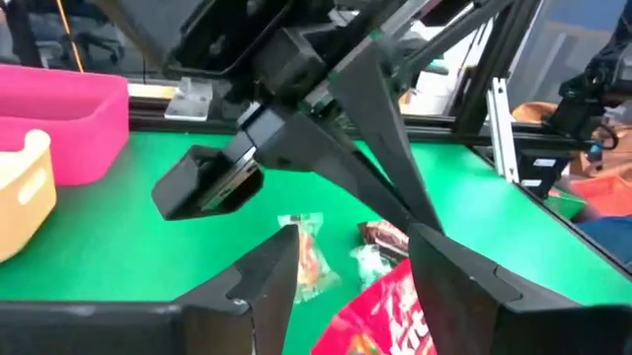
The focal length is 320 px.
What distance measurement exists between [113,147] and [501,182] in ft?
1.517

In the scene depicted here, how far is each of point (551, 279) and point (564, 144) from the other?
1.285ft

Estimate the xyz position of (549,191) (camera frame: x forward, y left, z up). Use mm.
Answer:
(621, -453, -22)

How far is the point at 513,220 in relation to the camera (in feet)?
1.153

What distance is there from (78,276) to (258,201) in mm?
148

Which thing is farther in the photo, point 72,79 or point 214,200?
point 72,79

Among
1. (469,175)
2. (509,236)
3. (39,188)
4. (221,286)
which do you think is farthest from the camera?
(469,175)

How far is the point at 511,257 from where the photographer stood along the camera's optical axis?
0.298 meters

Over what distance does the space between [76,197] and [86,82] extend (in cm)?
14.8

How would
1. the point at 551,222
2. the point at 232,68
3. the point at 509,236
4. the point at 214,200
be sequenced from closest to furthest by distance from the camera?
the point at 232,68, the point at 214,200, the point at 509,236, the point at 551,222

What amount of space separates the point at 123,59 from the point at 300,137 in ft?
9.490

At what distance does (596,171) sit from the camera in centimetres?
76.6

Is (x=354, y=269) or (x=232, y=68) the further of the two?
(x=354, y=269)

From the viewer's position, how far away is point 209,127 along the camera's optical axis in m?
0.399

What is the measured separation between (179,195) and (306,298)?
12.6 centimetres

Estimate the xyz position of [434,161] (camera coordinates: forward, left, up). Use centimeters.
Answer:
(44.2, -16.0, 2.7)

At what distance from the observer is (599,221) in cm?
52.9

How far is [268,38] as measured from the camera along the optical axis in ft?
0.380

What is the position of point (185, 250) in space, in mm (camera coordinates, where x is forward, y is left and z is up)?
(246, 103, -54)

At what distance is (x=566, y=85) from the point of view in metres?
0.578

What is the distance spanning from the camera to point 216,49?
99mm

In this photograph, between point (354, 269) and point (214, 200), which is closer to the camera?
point (214, 200)

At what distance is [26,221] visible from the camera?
0.710ft
